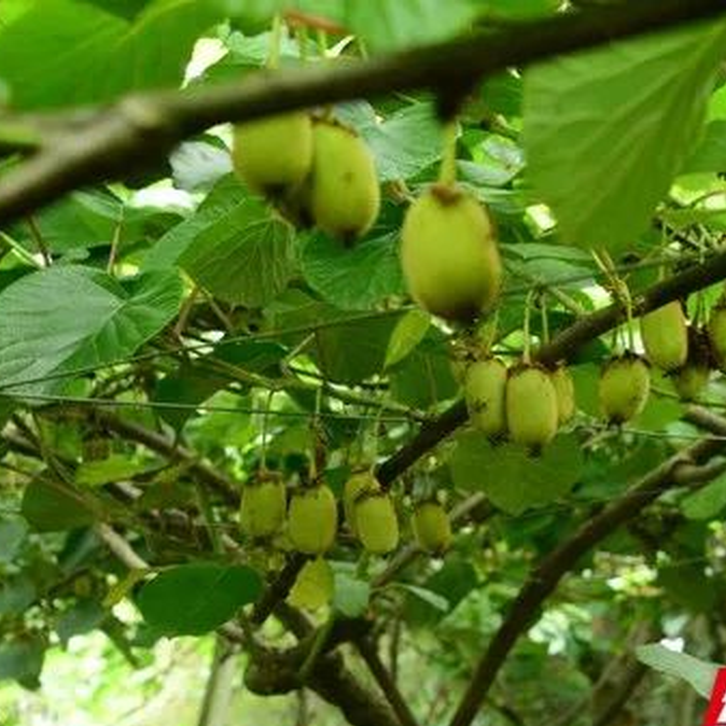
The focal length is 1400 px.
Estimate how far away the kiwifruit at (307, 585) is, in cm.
136.3
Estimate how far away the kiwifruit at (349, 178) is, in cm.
48.9
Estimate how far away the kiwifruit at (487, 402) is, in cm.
86.1
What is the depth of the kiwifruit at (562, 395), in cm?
87.5
